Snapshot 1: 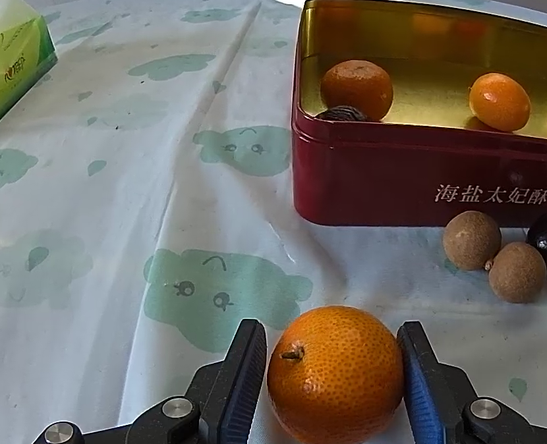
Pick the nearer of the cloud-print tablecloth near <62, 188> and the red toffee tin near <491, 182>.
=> the red toffee tin
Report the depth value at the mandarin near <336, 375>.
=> approx. 9.3 centimetres
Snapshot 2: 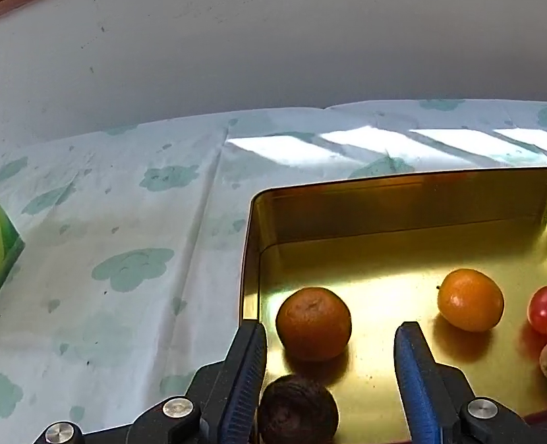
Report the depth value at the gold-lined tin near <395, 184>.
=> approx. 26.3 centimetres
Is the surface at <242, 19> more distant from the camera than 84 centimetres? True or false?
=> false
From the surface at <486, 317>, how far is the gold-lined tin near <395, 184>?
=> approx. 10.9 centimetres
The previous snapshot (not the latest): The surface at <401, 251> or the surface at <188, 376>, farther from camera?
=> the surface at <401, 251>
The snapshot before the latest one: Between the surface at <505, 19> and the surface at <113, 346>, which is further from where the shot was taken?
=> the surface at <505, 19>
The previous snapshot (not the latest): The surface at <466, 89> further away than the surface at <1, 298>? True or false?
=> true
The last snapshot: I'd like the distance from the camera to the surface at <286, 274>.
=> approx. 27.2 centimetres
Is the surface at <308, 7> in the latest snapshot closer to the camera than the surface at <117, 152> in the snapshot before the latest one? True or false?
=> false
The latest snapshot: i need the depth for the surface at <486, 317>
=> approx. 19.5 centimetres
